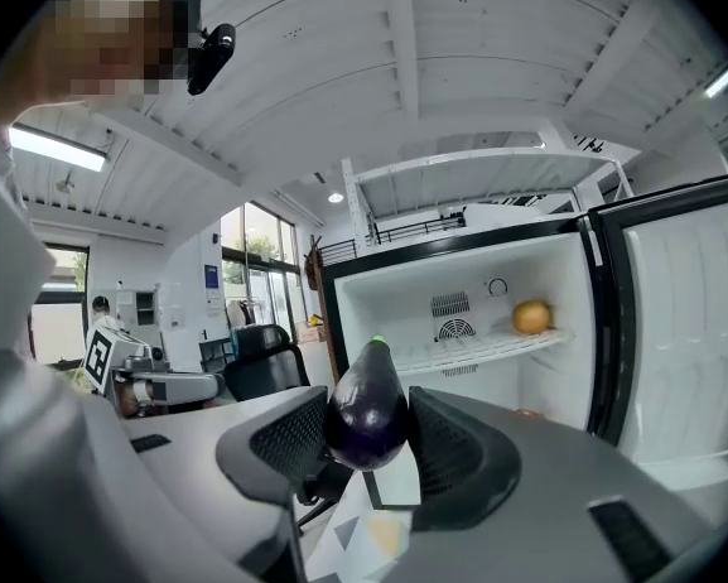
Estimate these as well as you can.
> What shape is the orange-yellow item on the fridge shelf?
Roughly round
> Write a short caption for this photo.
Gripper holding an eggplant by an open fridge
> How far is the eggplant seen at 369,412 from where the picture was taken? Roughly is fine. Reply in plain English.
The camera depth at the eggplant seen at 369,412 is 88 mm.
> How far does the camera sit from point 334,147? Roughly is fine. Reply in plain English.
Along the camera's viewing axis, point 334,147 is 1546 mm out.
> the depth at the spot seen at 533,316? Roughly is fine. Reply in plain English.
The spot seen at 533,316 sits 262 mm from the camera.
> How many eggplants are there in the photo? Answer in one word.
One
> What is the distance between point 477,251 and the eggplant seen at 369,412, measured point to point? Roughly is fine. Reply in plain English.
The real-world distance between point 477,251 and the eggplant seen at 369,412 is approximately 226 mm.
